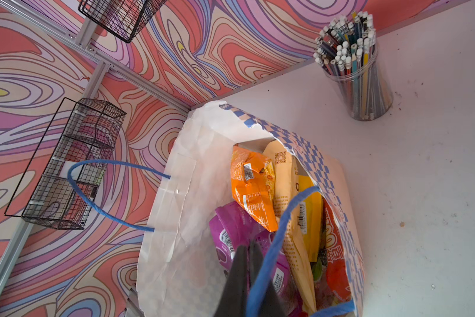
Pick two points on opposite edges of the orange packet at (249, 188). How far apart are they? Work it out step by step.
Real span ≈ 5.8 cm
Edge pixels: (232, 190), (273, 187)
Span in the image = √((273 − 232)² + (190 − 187)²) = 41 px
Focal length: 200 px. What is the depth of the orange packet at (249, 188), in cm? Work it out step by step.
Depth = focal length × real span / span in the image = 200 × 5.8 / 41 = 28.3 cm
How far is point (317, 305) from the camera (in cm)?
28.2
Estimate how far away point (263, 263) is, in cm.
7.8
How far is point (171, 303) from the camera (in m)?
0.27
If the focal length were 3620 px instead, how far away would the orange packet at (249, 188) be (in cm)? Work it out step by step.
Depth = focal length × real span / span in the image = 3620 × 5.8 / 41 = 512.1 cm
